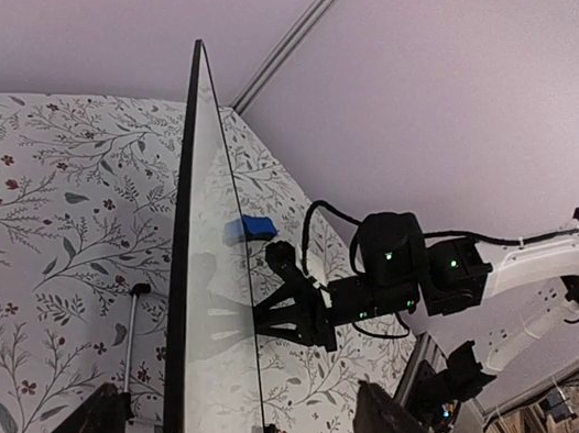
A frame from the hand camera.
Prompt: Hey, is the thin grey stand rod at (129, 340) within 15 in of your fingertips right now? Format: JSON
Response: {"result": true}

